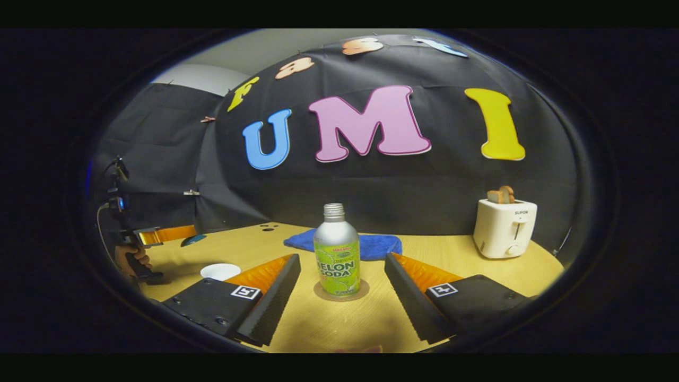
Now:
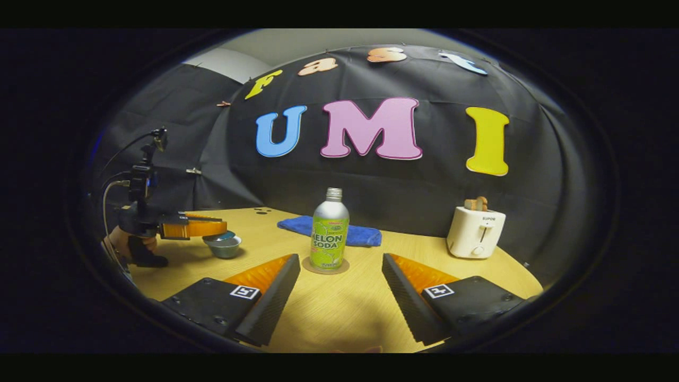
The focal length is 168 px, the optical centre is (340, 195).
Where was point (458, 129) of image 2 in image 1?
[463, 114]
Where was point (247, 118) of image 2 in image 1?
[233, 130]
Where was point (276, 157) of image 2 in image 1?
[271, 168]
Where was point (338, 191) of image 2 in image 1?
[338, 207]
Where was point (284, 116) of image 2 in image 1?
[269, 123]
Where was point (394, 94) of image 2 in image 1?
[383, 84]
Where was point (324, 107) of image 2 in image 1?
[310, 107]
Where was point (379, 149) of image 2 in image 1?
[380, 146]
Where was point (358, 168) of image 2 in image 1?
[361, 171]
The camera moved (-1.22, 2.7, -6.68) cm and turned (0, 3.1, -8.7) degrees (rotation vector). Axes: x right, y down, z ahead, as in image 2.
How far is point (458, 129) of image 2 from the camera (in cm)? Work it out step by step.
Same point in image 1: (463, 114)
Lens distortion: too large to triangulate
Depth ~ 39.8 cm
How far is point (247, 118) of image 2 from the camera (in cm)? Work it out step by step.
Same point in image 1: (233, 130)
Lens distortion: too large to triangulate
Depth ~ 72.2 cm
